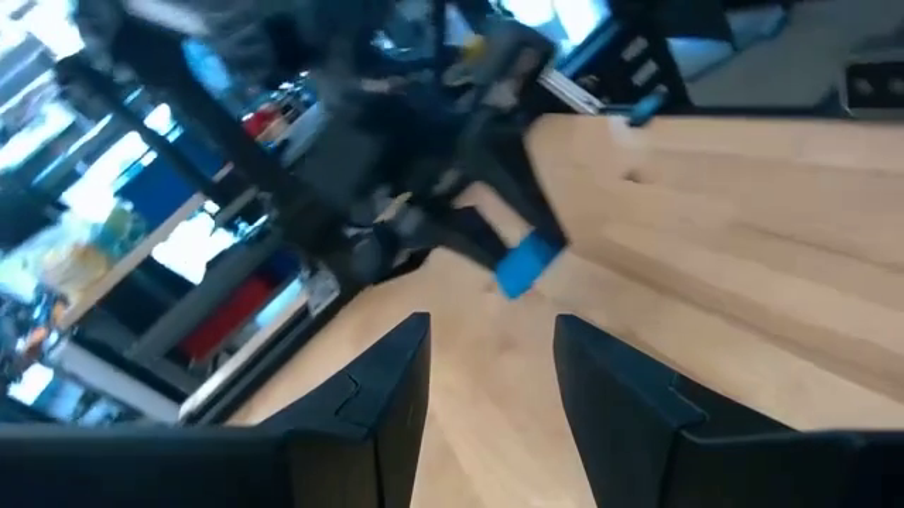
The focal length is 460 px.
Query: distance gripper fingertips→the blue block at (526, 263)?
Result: 146 millimetres
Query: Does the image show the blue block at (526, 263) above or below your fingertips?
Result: above
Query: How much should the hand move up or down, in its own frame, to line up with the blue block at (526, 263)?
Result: down by 33 millimetres
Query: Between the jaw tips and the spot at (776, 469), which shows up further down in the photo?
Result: the spot at (776, 469)
